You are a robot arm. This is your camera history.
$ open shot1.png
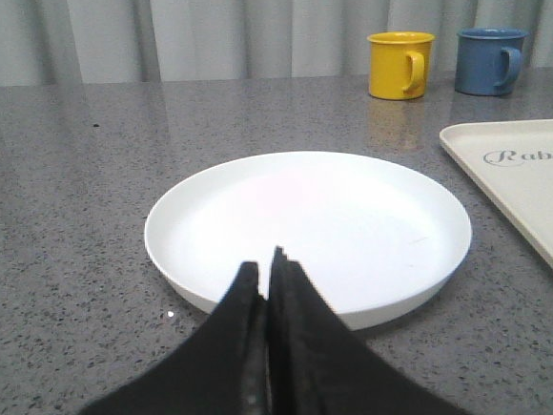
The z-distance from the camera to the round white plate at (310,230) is 29.6 cm.
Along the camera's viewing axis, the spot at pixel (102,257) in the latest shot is 28.2 cm out.
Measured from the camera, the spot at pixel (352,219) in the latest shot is 30.5 cm away.
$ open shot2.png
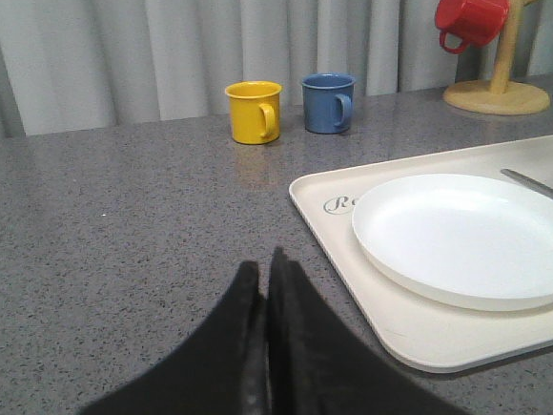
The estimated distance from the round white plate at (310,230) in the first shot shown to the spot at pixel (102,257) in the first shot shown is 12.7 cm.
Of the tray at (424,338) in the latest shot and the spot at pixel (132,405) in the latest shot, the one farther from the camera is the tray at (424,338) in the latest shot.
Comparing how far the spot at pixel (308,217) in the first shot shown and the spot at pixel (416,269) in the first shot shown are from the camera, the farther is the spot at pixel (308,217) in the first shot shown.
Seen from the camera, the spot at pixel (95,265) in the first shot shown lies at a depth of 27.3 cm.
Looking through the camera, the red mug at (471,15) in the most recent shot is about 63.2 cm away.
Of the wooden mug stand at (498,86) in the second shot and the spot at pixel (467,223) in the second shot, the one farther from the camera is the wooden mug stand at (498,86) in the second shot.
